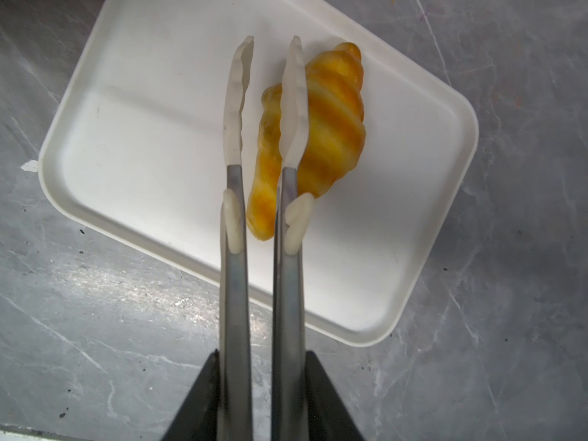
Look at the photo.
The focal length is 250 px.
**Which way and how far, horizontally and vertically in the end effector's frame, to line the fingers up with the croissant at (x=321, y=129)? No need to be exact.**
40 mm to the right / 62 mm up

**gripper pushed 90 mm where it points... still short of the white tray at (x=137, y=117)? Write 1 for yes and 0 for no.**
1

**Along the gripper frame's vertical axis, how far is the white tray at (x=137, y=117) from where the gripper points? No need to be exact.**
65 mm up

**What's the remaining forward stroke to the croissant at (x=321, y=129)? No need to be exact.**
~103 mm

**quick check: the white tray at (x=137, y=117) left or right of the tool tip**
left

